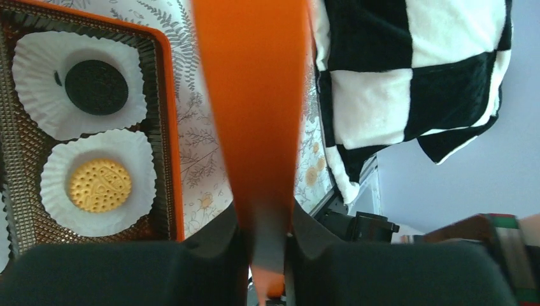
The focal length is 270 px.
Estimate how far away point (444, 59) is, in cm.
42.5
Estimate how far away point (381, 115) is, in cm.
48.1
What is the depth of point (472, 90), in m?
0.458
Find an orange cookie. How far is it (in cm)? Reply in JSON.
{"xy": [100, 183], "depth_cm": 23.8}
